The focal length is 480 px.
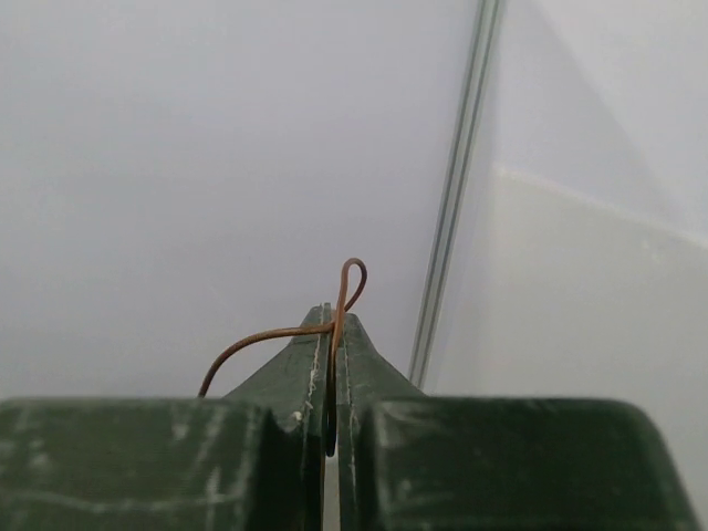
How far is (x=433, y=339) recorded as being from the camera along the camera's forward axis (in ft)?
3.38

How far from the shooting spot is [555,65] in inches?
27.91

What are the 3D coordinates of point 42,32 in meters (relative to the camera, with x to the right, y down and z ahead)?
(-0.357, -0.267, 0.535)

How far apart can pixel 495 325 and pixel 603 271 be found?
0.24 m

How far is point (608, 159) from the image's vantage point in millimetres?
654

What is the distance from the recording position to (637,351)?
648mm

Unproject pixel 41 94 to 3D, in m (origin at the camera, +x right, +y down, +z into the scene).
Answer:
(-0.373, -0.204, 0.558)

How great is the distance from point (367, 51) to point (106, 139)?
15.65 inches

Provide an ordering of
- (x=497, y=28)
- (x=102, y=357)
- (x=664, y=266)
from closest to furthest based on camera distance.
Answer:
1. (x=664, y=266)
2. (x=102, y=357)
3. (x=497, y=28)

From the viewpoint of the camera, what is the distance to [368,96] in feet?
2.49

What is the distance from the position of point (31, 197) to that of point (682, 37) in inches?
31.98

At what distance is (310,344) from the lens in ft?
0.36

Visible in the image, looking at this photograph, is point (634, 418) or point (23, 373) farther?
point (23, 373)

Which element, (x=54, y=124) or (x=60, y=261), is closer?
(x=54, y=124)

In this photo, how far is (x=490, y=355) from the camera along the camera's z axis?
2.934 ft

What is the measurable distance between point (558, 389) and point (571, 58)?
19.76 inches

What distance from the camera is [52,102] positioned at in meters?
0.56
